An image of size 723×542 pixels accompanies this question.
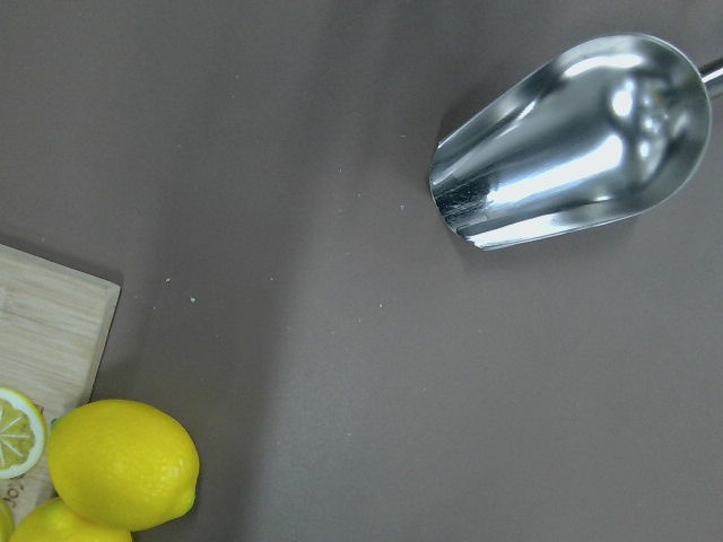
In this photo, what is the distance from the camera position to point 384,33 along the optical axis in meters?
0.311

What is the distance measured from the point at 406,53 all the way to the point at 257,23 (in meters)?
0.090

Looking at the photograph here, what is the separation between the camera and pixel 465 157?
0.993ft

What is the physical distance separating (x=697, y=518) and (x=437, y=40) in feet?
1.154

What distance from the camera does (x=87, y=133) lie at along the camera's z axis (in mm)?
318

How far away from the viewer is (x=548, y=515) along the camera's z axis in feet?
1.129

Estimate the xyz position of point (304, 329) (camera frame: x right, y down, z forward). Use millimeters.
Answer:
(-37, 38, 331)

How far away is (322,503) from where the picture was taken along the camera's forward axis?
0.344 metres

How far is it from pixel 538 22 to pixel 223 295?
9.97 inches

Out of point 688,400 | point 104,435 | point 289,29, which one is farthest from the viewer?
point 688,400

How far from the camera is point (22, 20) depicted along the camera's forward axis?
310mm

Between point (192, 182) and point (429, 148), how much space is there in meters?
0.147

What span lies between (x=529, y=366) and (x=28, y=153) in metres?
0.338

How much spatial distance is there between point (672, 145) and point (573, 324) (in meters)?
0.118

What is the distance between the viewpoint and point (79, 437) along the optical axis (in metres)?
0.288

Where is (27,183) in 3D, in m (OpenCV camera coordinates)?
(-0.206, -0.053, 0.321)

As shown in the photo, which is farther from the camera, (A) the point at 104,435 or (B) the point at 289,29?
(B) the point at 289,29

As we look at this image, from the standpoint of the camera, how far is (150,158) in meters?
0.319

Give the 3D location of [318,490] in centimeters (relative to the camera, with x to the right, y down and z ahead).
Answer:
(-2.9, 14.5, 34.3)

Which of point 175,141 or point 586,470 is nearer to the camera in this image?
point 175,141

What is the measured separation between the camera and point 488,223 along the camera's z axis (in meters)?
0.309

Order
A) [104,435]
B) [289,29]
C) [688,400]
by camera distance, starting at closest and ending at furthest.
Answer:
[104,435] < [289,29] < [688,400]

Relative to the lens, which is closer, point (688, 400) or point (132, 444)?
point (132, 444)
